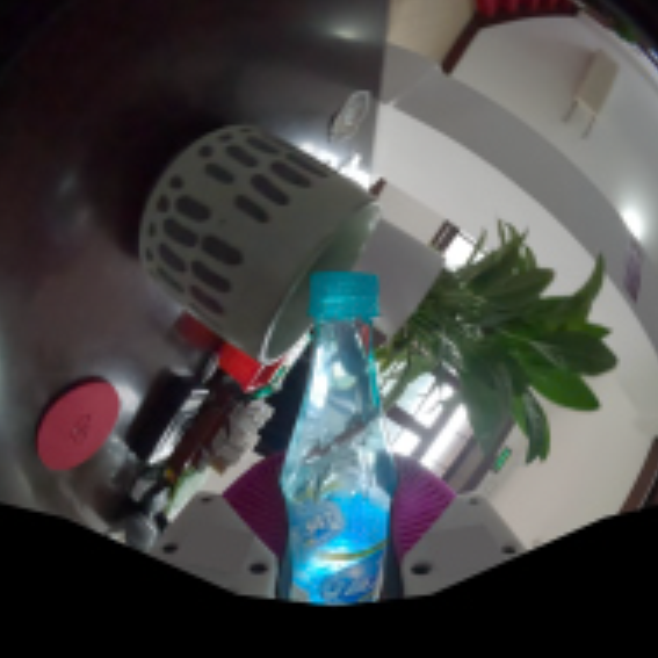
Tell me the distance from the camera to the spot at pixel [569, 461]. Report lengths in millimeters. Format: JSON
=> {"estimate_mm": 2148}
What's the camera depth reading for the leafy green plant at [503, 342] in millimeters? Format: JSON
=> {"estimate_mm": 380}
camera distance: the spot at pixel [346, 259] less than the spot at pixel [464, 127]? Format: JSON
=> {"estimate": true}
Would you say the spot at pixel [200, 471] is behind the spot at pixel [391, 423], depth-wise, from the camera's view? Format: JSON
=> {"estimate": false}
